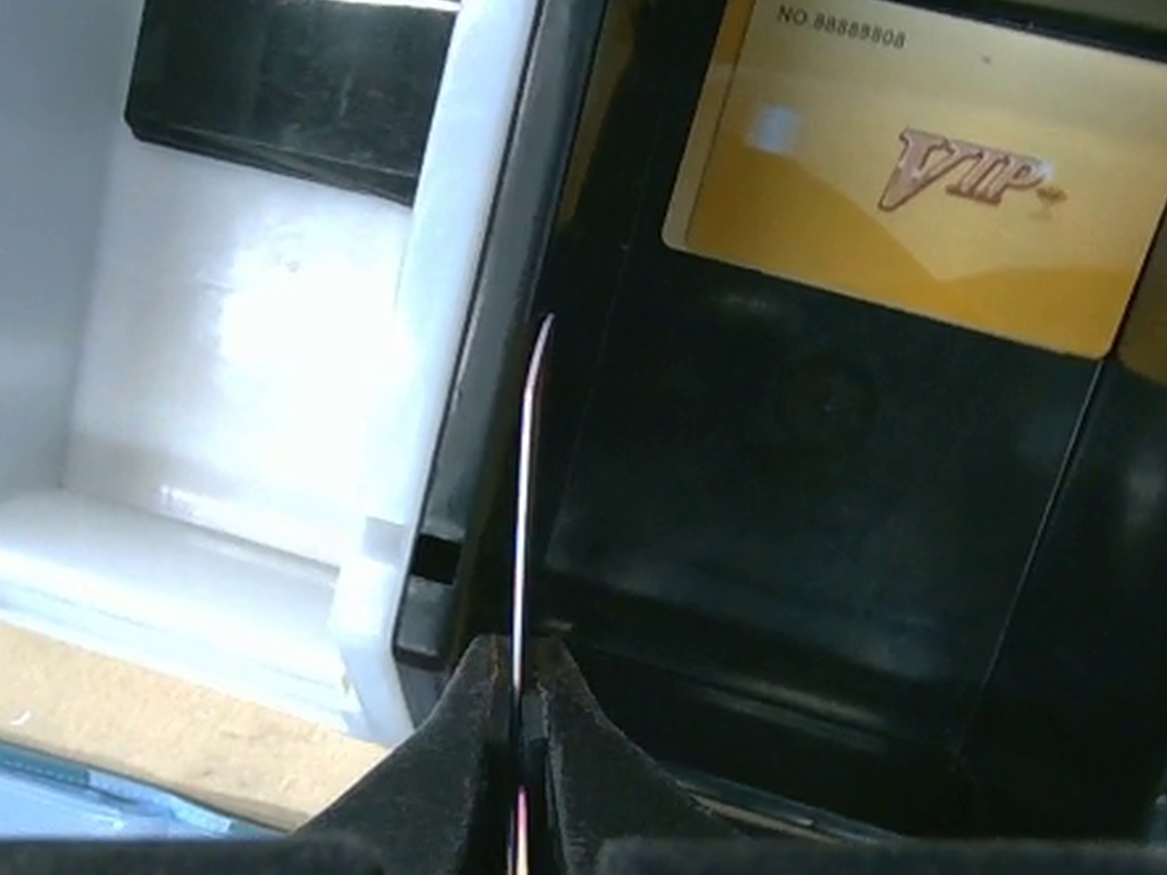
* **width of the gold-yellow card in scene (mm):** 55
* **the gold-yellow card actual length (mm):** 90
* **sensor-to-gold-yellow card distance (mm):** 200
